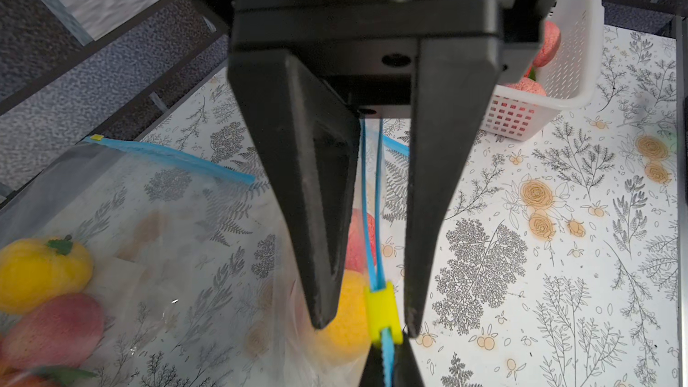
Moving forward 10 in along where it's aimed, does the hand stay short of the peach at [54, 336]? Yes or no? No
What forward advance puts the fingertips level with the white basket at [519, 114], in inches? Roughly is fine. About 12 in.
Please report the left/right offset of the white basket from the gripper. Answer in inches. Roughly is fine. For the white basket: 6 in right.
I need to center on the peach at [54, 336]. Shift left or right? Left for the peach at [54, 336].
